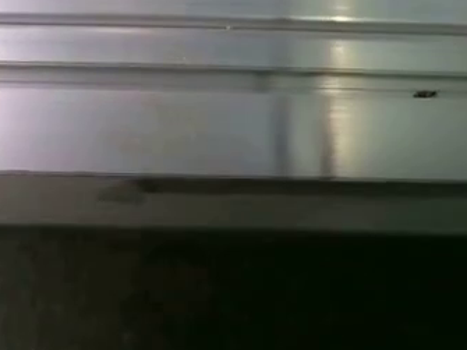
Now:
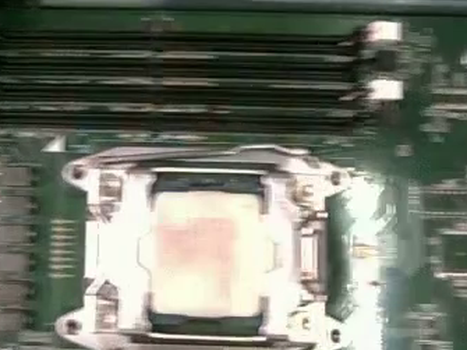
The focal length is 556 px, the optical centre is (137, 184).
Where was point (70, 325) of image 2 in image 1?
out of view
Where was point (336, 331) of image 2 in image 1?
out of view
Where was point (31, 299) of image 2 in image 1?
out of view
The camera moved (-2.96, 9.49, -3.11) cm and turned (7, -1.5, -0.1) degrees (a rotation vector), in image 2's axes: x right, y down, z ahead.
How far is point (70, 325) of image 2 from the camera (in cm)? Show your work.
Match in image 1: out of view, so can't triangulate
Estimated depth ≈ 19.7 cm
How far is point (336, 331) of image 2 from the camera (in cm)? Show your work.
Match in image 1: out of view, so can't triangulate
Estimated depth ≈ 19.5 cm
